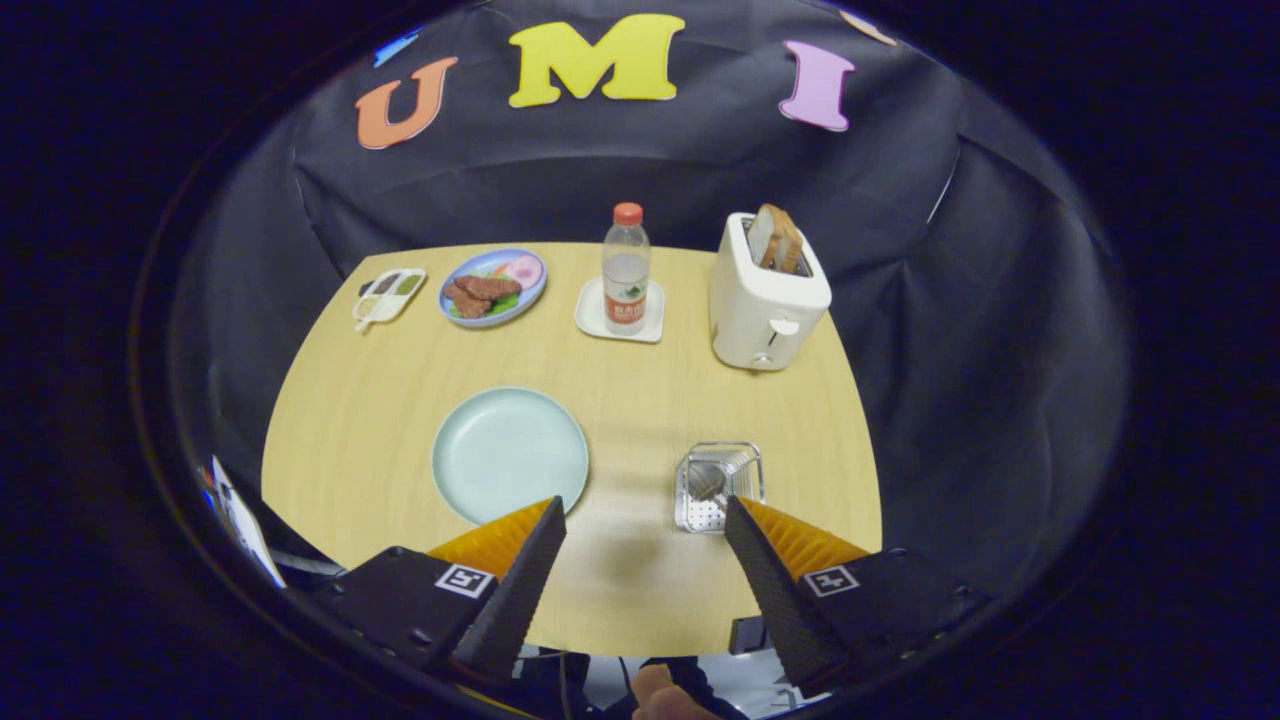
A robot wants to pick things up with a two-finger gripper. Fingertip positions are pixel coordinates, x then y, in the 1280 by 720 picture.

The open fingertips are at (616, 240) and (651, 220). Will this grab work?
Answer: Yes

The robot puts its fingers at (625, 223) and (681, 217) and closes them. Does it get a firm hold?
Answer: No

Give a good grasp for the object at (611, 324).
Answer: [[607, 220], [652, 232]]

